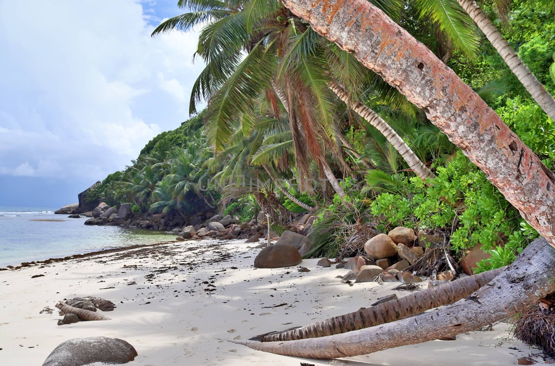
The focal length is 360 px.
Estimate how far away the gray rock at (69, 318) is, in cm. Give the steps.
Edges: (57, 323), (79, 319)
Real span ~ 29.0 cm
Apparent span = sqrt((79 - 57)**2 + (323 - 319)**2) = 22 px
Distance = focal length * real span / apparent span = 360 * 29.0 / 22 = 474.5 cm
